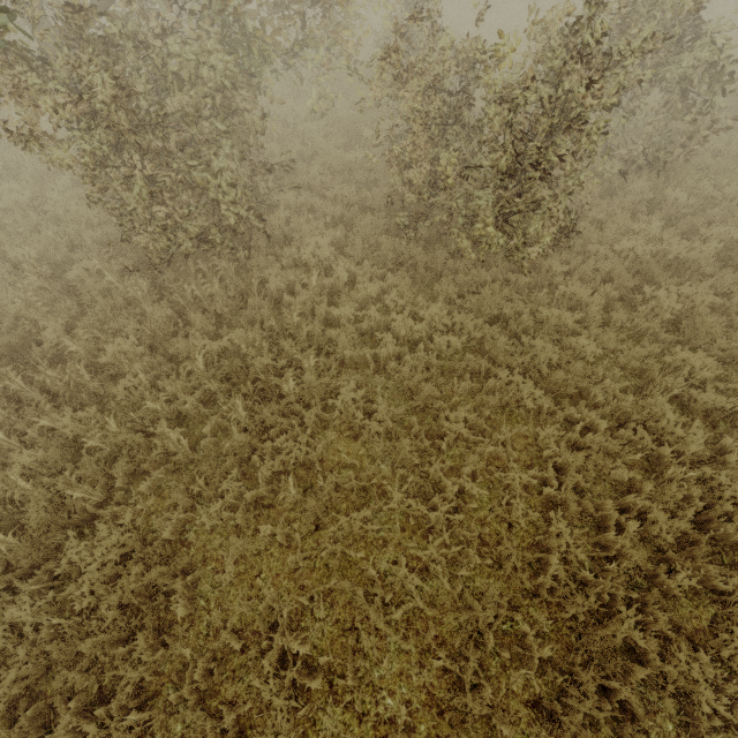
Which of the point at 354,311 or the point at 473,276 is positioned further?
the point at 473,276

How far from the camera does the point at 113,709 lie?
12.0 ft

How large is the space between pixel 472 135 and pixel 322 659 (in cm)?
783

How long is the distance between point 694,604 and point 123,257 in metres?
9.96

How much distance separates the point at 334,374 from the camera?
18.4ft

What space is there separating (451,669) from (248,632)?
7.44 ft

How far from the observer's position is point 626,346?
235 inches

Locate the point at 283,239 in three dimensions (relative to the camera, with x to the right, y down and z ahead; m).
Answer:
(-1.79, -2.70, 7.69)

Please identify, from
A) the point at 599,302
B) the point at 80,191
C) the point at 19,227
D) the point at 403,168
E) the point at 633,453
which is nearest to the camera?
the point at 633,453

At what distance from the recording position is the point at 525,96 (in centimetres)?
409

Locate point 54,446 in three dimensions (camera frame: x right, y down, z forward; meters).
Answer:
(-4.26, 1.05, 5.00)

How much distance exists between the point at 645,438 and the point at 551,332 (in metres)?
1.94

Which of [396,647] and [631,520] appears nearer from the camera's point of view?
[396,647]

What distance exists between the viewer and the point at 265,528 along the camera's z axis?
183 inches

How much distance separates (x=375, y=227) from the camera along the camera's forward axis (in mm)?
7348

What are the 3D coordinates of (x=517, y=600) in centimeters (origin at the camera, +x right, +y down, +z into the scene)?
(174, 272, 434)

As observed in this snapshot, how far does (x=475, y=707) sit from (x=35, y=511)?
18.4 feet

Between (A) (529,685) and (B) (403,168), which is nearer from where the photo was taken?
(A) (529,685)

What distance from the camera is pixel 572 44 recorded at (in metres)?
4.59

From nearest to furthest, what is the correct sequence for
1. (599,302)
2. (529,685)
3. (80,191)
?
(529,685) → (599,302) → (80,191)

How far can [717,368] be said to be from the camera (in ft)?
19.6

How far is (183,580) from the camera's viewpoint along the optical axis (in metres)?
4.38

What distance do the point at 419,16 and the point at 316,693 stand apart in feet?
27.9
